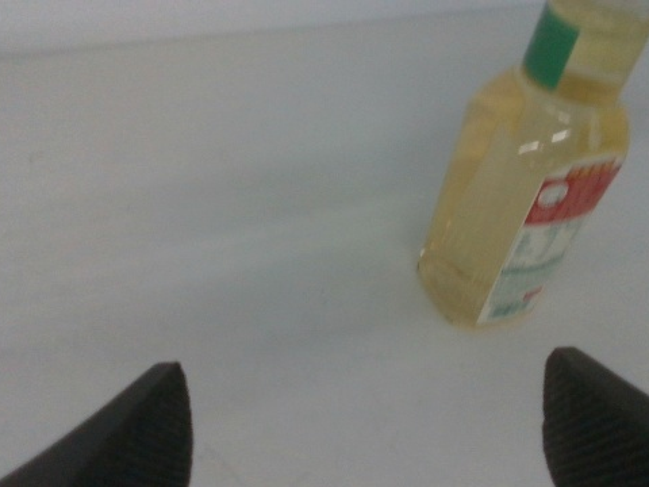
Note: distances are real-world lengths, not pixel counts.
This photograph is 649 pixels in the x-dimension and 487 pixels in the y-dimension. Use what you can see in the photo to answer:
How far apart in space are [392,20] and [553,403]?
520 millimetres

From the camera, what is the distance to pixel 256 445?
0.283m

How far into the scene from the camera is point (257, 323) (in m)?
0.329

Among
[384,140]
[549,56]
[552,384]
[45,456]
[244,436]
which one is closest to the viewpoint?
[45,456]

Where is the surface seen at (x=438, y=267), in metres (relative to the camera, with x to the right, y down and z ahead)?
(0.063, 0.013, 0.335)

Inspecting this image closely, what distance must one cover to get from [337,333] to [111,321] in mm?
117

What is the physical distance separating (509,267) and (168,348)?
17.4 centimetres

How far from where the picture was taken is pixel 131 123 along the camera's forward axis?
43.5 centimetres

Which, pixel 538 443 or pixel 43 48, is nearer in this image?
pixel 538 443

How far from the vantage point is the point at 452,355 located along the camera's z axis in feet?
1.070

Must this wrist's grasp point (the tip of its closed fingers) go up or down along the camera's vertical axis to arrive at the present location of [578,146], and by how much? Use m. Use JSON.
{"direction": "up", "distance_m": 0.067}

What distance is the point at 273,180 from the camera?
407 mm

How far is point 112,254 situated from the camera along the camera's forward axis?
0.353 metres

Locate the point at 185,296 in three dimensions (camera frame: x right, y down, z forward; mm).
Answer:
(-75, 29, 337)

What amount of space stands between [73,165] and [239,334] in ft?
0.556

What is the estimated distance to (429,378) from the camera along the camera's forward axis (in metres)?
0.315

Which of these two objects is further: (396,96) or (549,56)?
(396,96)

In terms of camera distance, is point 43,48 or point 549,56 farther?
point 43,48

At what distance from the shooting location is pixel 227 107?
45.7cm

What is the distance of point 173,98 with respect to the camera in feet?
1.508

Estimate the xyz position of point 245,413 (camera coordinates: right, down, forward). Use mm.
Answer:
(-37, 81, 293)

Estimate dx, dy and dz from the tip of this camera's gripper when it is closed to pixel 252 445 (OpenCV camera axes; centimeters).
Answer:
(-4.4, 6.4, 16.5)

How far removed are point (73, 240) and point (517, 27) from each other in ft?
1.474

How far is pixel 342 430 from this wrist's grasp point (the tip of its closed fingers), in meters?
0.183

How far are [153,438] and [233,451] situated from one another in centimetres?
19.5

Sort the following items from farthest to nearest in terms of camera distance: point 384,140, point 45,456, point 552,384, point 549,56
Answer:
1. point 384,140
2. point 549,56
3. point 552,384
4. point 45,456

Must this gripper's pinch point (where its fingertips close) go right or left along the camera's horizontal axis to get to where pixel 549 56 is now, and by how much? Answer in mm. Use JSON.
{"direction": "right", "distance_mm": 73}
